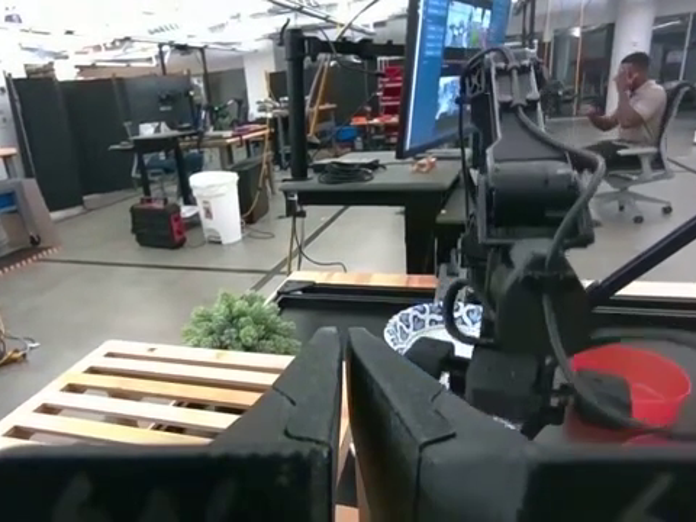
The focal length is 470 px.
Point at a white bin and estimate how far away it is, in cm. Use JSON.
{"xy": [216, 206], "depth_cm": 441.1}
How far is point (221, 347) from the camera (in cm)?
55.0
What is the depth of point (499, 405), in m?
0.36
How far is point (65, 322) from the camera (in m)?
3.10
